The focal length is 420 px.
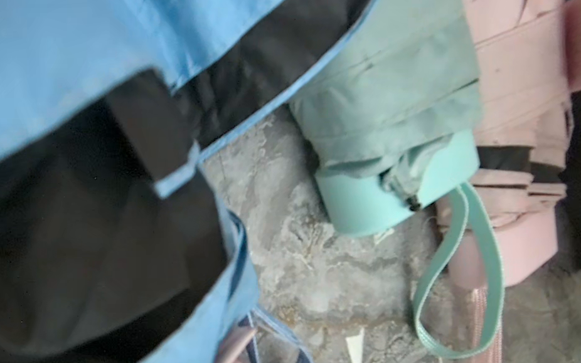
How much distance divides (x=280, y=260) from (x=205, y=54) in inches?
2.93

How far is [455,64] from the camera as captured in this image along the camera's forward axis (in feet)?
0.475

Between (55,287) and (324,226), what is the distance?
12.7 centimetres

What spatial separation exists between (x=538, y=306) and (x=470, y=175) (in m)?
0.131

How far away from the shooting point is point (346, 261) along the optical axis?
0.170 meters

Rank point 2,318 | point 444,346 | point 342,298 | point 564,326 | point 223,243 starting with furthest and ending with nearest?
1. point 564,326
2. point 444,346
3. point 342,298
4. point 223,243
5. point 2,318

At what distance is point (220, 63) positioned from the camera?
106mm

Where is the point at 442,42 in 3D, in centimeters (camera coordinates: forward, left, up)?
(14.2, -3.9, 3.4)

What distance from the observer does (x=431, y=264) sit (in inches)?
7.37

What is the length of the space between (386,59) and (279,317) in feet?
0.263

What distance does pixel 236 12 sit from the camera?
0.098 m

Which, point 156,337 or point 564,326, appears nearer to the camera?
point 156,337

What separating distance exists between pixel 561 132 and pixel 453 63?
8.0cm

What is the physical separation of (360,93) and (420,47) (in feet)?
0.068

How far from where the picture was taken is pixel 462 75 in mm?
147

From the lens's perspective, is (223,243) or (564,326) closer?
(223,243)

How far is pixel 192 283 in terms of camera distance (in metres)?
0.060

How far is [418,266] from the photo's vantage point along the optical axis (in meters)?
0.197

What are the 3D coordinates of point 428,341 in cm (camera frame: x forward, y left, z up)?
(18.7, -5.5, -6.3)

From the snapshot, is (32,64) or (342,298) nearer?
(32,64)

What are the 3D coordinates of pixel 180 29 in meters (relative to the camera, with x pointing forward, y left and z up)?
(0.097, 0.025, 0.031)

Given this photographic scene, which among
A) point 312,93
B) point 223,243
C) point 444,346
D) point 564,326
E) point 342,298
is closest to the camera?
point 223,243

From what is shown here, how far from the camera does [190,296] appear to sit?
2.31 inches
